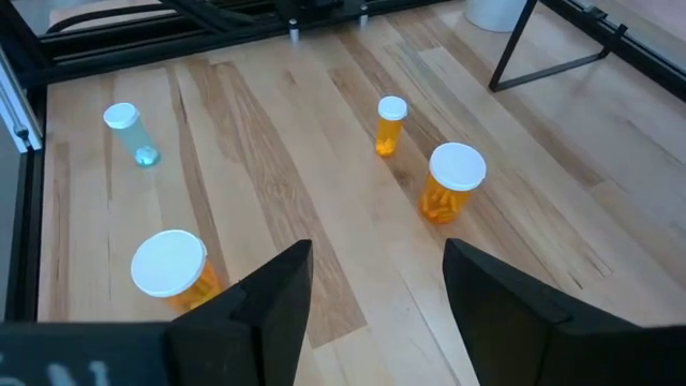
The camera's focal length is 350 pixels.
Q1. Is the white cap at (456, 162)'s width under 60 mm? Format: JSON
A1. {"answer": true}

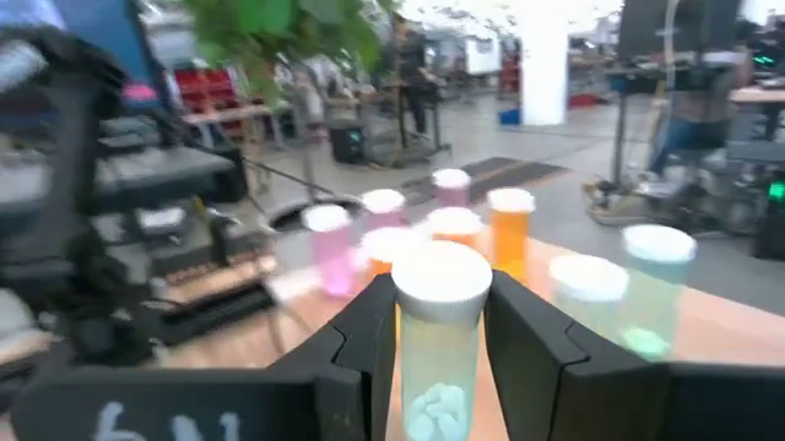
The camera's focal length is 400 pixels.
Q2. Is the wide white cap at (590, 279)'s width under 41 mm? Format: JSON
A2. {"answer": true}

